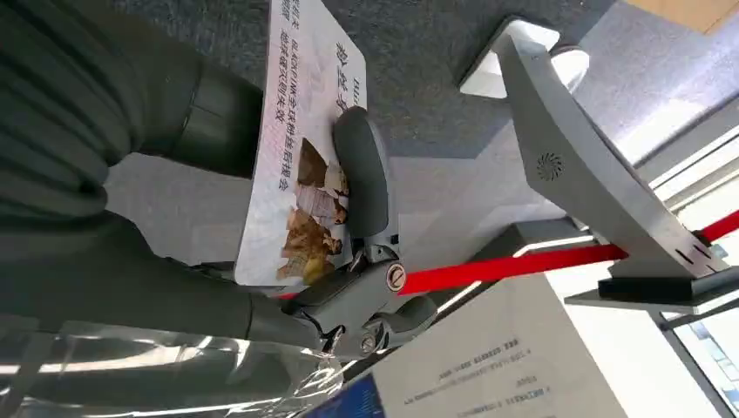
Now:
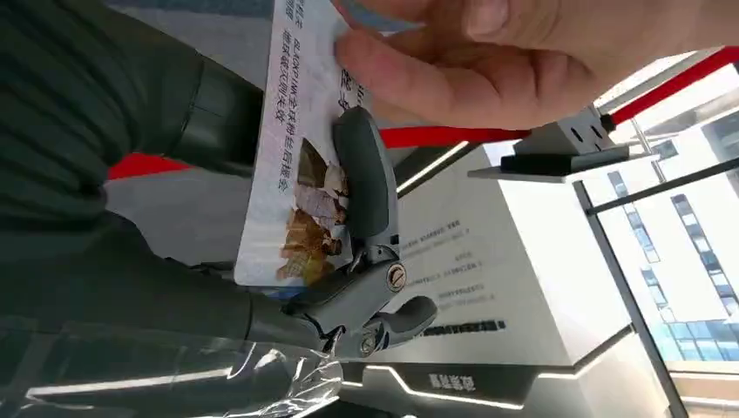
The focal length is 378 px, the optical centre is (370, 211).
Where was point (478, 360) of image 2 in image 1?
out of view
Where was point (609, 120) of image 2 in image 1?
[703, 237]
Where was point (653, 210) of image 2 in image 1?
out of view
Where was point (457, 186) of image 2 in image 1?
[513, 298]
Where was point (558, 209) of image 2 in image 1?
[627, 324]
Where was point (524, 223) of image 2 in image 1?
[594, 342]
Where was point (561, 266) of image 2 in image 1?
[647, 393]
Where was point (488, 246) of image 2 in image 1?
[556, 369]
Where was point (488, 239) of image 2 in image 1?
[554, 360]
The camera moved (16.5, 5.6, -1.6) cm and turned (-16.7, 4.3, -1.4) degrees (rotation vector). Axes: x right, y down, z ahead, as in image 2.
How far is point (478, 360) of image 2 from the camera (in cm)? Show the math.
Same point in image 1: out of view, so can't triangulate
Estimated depth ≈ 340.4 cm
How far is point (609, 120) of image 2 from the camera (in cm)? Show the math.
Same point in image 1: (703, 237)
Lens distortion: small
With the camera's turn undone = (703, 237) rotated by (16.7, -4.3, 1.4) degrees = (662, 135)
Shift in x = 662 - 609 = 53 px
Pixels from centre = 662 - 370 = 292 px
Depth = (focal length × move right - pixels from centre × move ahead) / shift = (378 × 16.5 - 292 × (-1.6)) / 53 = (6237 - (-467.2)) / 53 = 6704.2 / 53 = 126.5 cm
